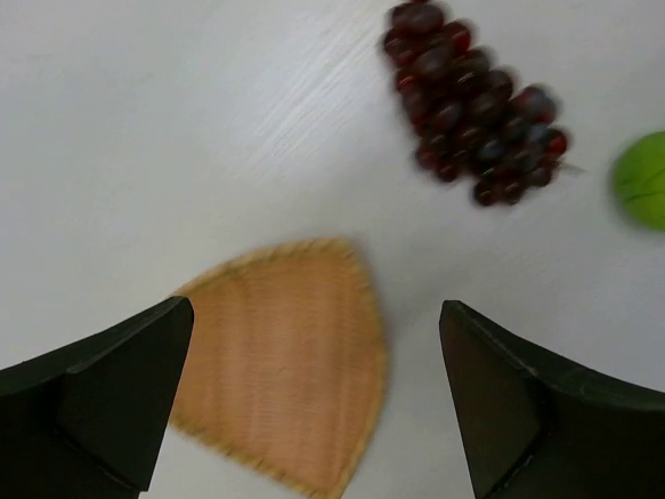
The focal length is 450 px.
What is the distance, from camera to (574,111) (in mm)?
319

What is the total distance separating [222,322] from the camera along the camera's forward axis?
1.203 feet

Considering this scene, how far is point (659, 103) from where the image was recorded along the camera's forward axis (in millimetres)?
311

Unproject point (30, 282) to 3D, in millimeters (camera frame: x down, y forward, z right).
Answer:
(30, 404, -277)

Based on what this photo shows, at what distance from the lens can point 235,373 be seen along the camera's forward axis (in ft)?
1.233

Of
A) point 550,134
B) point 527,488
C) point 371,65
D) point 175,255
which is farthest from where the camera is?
point 175,255

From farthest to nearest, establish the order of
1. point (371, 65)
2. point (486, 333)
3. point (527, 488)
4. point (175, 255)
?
point (175, 255)
point (371, 65)
point (486, 333)
point (527, 488)

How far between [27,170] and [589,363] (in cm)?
49.2

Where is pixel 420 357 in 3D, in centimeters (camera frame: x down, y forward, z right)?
(9.0, 36.9, 7.3)

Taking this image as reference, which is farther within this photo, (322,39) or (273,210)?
(273,210)

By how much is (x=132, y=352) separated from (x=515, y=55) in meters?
0.318

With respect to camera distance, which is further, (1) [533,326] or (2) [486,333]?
(1) [533,326]

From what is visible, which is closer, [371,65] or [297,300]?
[371,65]

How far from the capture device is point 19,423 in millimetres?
69

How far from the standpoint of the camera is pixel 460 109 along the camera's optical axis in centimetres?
26.4

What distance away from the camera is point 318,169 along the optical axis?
349 millimetres

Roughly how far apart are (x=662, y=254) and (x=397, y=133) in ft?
0.706

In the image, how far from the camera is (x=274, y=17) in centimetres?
32.9

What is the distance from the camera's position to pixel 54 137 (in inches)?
14.57

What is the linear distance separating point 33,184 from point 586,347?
1.572 feet

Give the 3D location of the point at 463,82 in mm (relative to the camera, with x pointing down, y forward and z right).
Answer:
(-96, 261, 76)

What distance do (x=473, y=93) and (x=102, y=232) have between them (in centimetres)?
31.6

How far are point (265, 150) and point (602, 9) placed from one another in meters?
0.254
